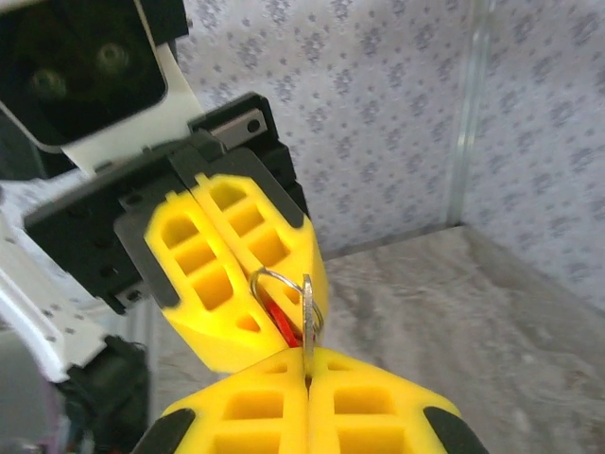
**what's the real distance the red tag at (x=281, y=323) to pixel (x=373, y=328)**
A string stretched from the red tag at (x=281, y=323) to pixel (x=373, y=328) would measure 56.0 centimetres.

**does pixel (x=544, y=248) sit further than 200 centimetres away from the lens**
no

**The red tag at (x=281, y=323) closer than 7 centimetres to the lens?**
no

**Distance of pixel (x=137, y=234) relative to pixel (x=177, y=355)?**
A string stretched from pixel (x=177, y=355) to pixel (x=137, y=234) would measure 55.4 centimetres.

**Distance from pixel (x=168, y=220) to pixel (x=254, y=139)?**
The Euclidean distance from pixel (x=254, y=139) to pixel (x=168, y=220) measures 6.2 centimetres.

